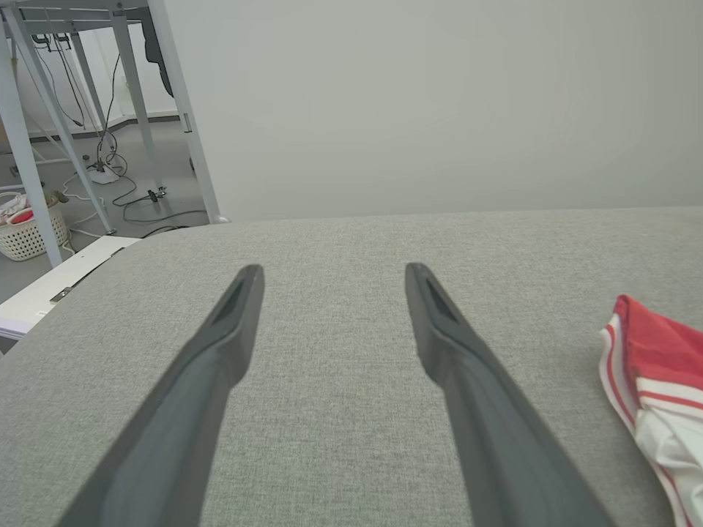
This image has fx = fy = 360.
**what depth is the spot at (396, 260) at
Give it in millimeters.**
About 350 millimeters from the camera.

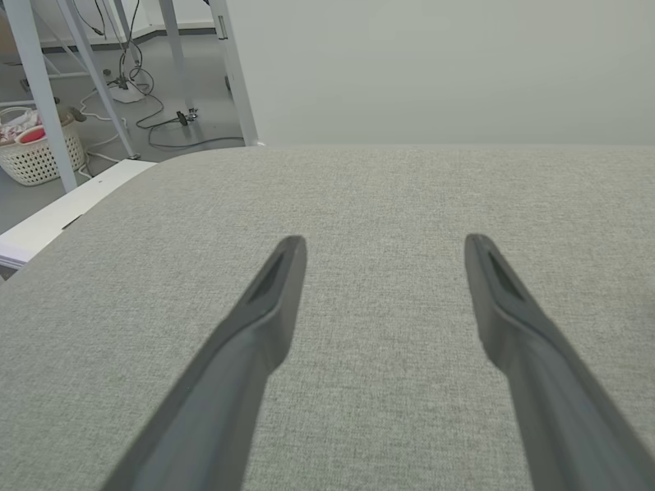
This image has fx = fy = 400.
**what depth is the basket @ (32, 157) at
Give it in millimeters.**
About 1274 millimeters from the camera.

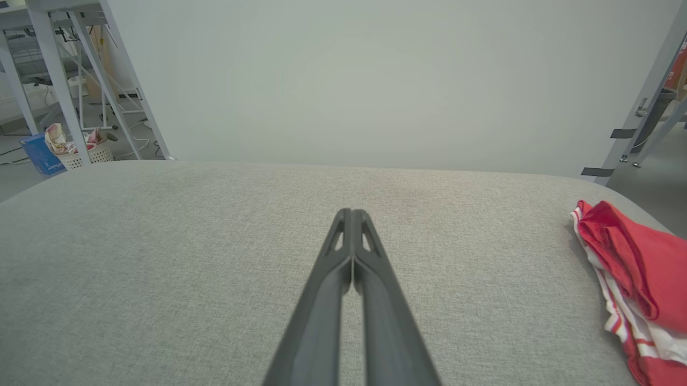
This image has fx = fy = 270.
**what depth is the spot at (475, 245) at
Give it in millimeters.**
About 286 millimeters from the camera.

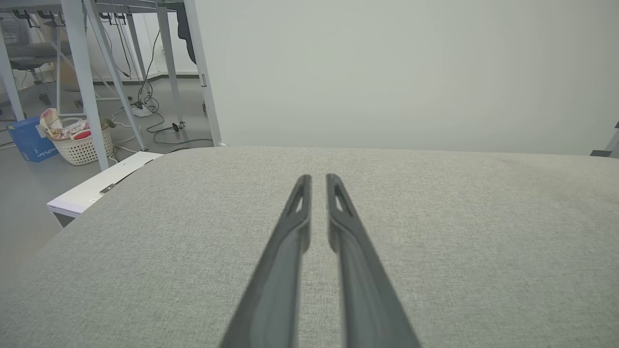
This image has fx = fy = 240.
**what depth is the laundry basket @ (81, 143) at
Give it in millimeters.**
About 1124 millimeters from the camera.

